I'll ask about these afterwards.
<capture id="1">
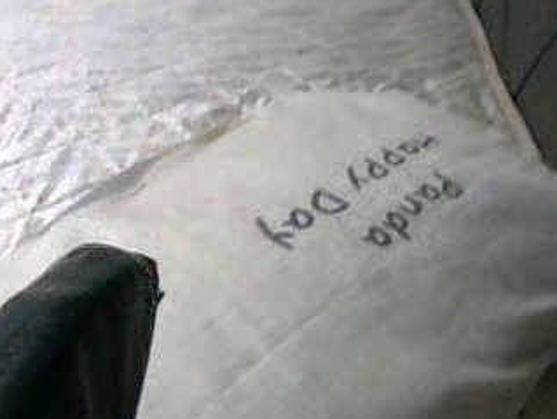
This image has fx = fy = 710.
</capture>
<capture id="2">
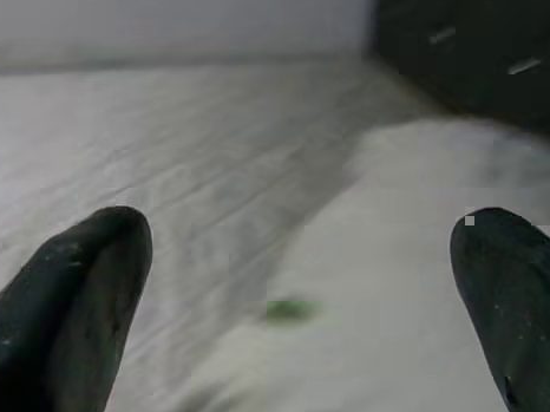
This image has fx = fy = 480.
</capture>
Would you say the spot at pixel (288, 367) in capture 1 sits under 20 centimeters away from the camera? no
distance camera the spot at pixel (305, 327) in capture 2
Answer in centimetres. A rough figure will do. 38 centimeters
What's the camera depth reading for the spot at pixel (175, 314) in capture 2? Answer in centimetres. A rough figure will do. 56 centimeters
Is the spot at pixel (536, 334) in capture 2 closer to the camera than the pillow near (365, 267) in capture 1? yes
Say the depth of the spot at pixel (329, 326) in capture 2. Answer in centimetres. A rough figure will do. 37 centimeters
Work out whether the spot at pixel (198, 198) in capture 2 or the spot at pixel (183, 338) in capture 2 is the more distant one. the spot at pixel (198, 198) in capture 2
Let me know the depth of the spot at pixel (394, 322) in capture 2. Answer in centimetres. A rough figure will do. 36 centimeters
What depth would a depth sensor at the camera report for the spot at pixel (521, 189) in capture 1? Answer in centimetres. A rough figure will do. 47 centimeters
